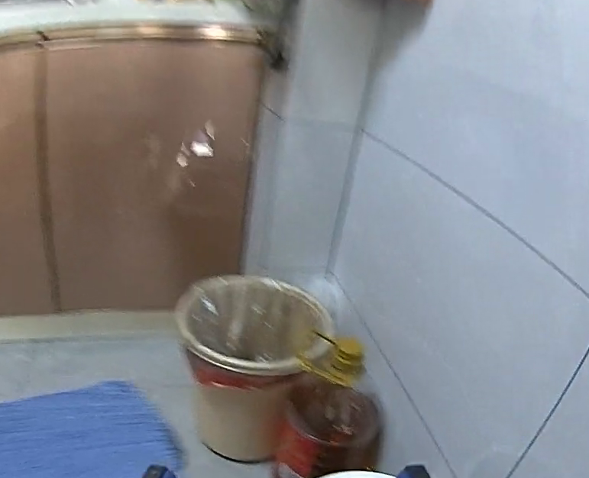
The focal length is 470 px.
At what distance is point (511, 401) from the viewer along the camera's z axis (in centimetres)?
43.7

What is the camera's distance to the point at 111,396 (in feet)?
1.101

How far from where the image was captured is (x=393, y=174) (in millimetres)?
722

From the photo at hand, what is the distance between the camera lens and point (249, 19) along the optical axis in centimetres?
85.6

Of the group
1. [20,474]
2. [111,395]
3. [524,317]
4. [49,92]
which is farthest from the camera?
[49,92]

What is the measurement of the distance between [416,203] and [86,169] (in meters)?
0.657

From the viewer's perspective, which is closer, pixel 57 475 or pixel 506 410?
pixel 57 475

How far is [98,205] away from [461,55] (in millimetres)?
758

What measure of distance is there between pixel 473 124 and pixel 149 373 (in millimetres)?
860

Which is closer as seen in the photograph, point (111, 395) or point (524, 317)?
point (111, 395)

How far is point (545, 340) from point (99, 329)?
3.280 ft

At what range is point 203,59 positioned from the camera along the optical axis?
880 mm

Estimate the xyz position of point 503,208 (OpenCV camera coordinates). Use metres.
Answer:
(0.225, -0.042, 0.476)

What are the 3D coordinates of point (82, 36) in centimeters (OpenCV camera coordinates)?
(-39.9, -41.9, 79.1)

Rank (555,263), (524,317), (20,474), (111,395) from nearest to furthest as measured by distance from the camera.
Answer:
(20,474)
(111,395)
(555,263)
(524,317)

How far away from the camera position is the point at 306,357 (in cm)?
66.6

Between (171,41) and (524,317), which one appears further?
(171,41)

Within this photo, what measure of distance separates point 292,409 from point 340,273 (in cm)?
31.9

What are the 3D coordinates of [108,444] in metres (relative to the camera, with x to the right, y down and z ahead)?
(-0.136, 0.142, 0.294)

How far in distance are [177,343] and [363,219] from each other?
591 mm

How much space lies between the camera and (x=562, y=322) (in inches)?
15.12

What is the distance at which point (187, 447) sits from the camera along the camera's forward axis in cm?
83.6

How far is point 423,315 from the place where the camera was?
626mm
